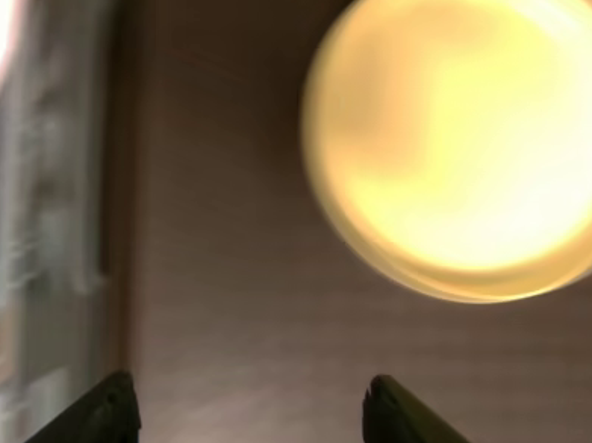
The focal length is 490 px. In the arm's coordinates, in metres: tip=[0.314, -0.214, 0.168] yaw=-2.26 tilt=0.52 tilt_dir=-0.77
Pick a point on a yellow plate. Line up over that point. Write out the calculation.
Yellow plate: pixel (485, 102)
Where the gripper would land: (235, 306)
Offset right in the picture ~ 0.137 m
Offset up in the picture ~ 0.113 m
Picture right, in the arm's axes = (cos(yaw), sin(yaw)) = (cos(-2.26), sin(-2.26)) = (-0.636, -0.772)
Picture up, in the arm's axes = (-sin(yaw), cos(yaw)) = (0.772, -0.636)
Move = offset right * picture right + offset up * picture up = 0.137 * (-0.636, -0.772) + 0.113 * (0.772, -0.636) = (0.000, -0.178) m
Goal = tip + move = (0.314, -0.214) + (0.000, -0.178) = (0.314, -0.392) m
Length of the move = sqrt(0.000**2 + (-0.178)**2) = 0.178 m
Already lined up (within 0.02 m)? 0.178 >= 0.02, so no
